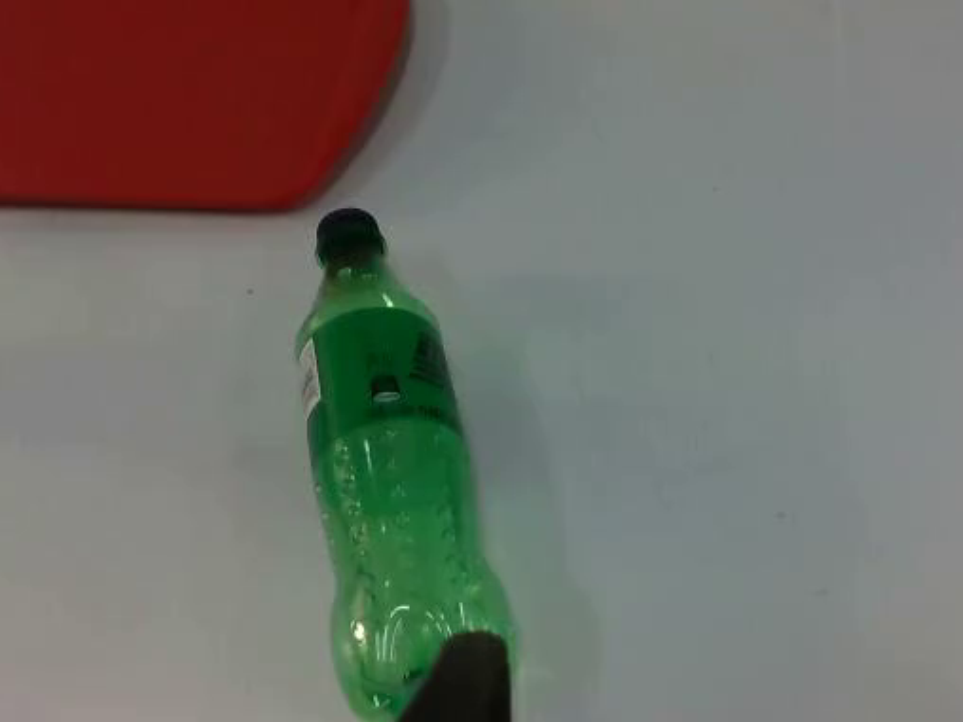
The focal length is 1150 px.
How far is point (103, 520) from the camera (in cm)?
47.8
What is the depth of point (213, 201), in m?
0.593
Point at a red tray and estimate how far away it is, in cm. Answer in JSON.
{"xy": [184, 71], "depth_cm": 67.6}
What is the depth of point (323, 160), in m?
0.602
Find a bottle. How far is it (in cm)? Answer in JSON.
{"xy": [416, 578], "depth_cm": 37.1}
